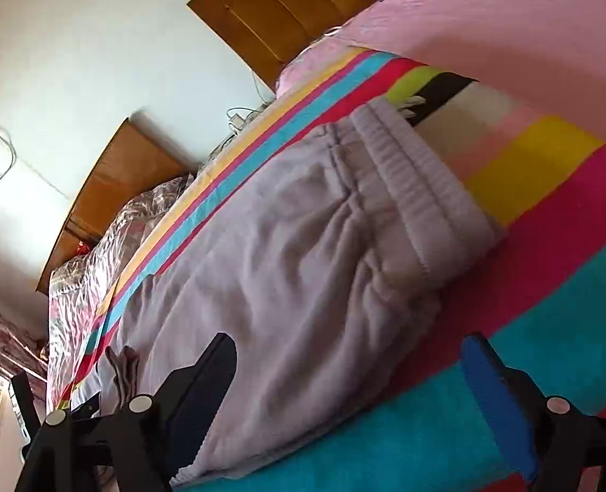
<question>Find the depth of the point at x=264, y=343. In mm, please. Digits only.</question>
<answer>182</answer>
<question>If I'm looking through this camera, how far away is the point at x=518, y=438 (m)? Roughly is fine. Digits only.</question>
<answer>0.06</answer>
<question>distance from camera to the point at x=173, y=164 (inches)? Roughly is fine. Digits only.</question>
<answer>63</answer>
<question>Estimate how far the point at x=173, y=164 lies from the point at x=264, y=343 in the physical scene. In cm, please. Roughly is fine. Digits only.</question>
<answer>164</answer>
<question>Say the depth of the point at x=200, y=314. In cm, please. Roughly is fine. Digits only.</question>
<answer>25</answer>
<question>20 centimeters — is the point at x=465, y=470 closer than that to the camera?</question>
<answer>Yep.</answer>
